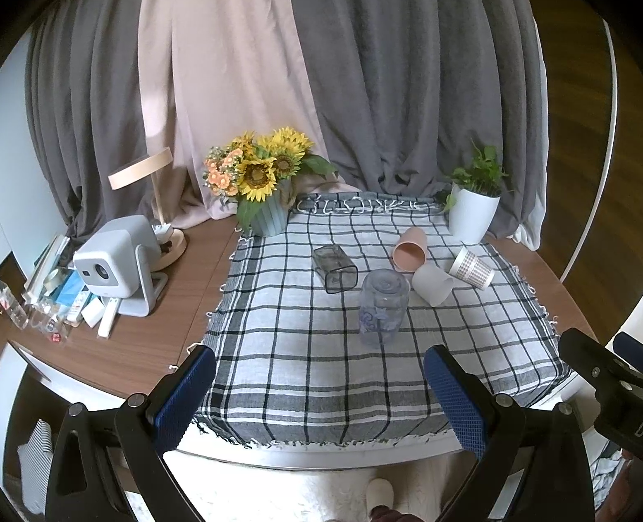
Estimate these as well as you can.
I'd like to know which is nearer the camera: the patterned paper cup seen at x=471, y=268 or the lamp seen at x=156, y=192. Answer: Pretty sure it's the patterned paper cup.
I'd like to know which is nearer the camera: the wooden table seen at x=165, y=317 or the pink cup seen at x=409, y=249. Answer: Pretty sure it's the wooden table.
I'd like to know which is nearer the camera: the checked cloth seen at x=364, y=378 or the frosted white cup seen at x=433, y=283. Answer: Pretty sure it's the checked cloth.
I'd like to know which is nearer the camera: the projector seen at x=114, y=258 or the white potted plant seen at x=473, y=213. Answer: Pretty sure it's the projector.
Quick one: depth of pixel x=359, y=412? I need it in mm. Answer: Around 302 millimetres.
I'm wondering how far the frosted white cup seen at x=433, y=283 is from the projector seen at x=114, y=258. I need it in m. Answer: ~0.58 metres
